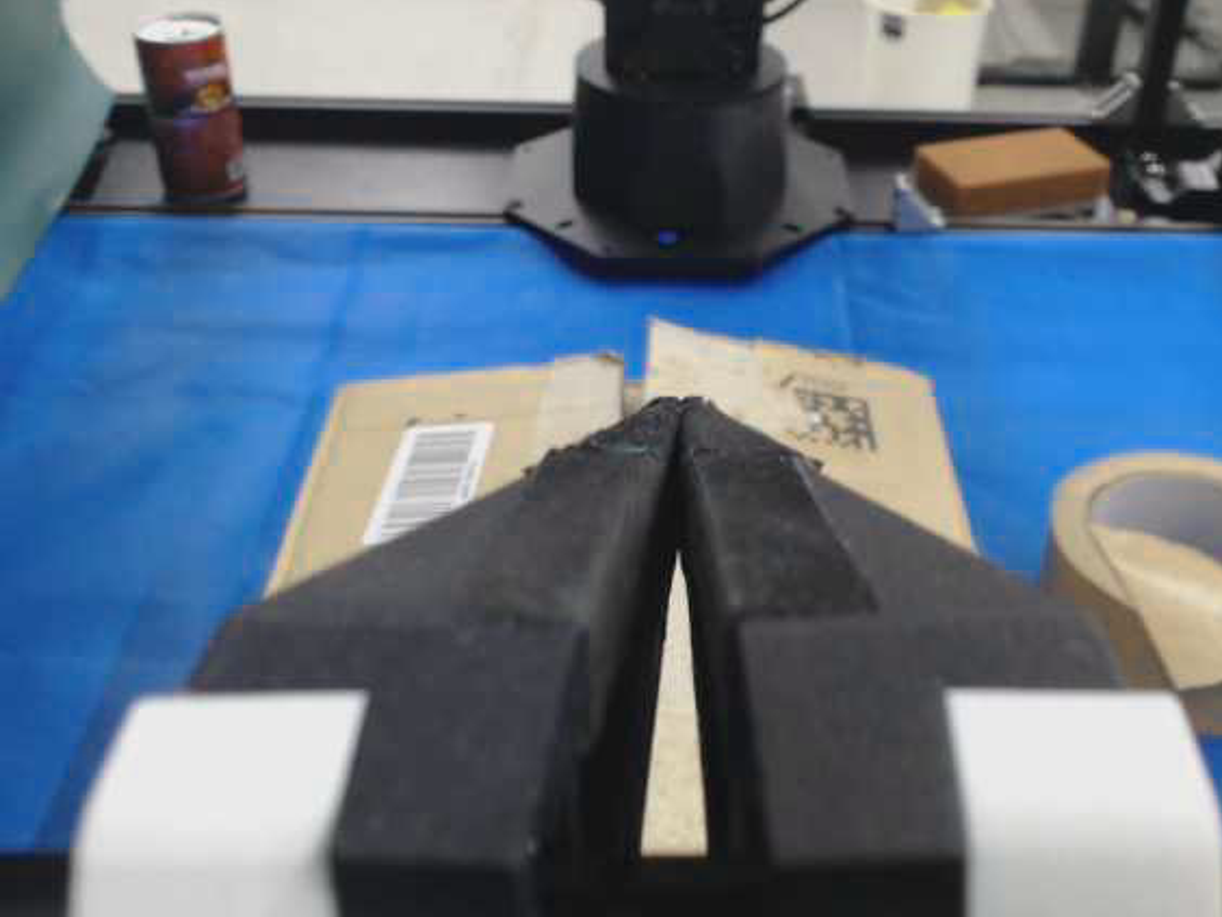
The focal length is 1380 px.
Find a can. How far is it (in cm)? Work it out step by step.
Position in the image: (198, 105)
Endpoints: (177, 15), (208, 203)
Span in the image = sqrt((208 - 177)^2 + (203 - 15)^2) = 191 px
Actual span ≈ 11.4 cm
Distance from the camera = focal length * actual span / span in the image = 1380 * 11.4 / 191 = 82.4 cm
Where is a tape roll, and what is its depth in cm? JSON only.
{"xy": [1201, 584], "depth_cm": 10.1}
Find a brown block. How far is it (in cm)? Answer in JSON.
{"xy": [1010, 170], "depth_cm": 82.4}
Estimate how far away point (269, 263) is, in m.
0.741
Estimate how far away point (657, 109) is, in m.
0.728
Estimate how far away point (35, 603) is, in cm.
9.7
